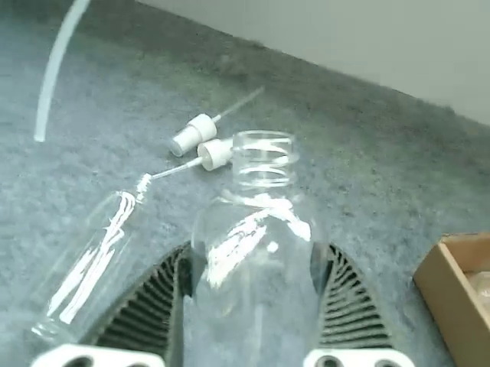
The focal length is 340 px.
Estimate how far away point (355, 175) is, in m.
0.304
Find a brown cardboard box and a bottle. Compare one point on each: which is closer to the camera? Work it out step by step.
Brown cardboard box: at (462, 317), depth ≈ 19.1 cm
Bottle: at (261, 254), depth ≈ 10.4 cm
Compare the depths: 10.4 < 19.1
Answer: bottle
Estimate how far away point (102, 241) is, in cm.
23.4
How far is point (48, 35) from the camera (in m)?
0.417
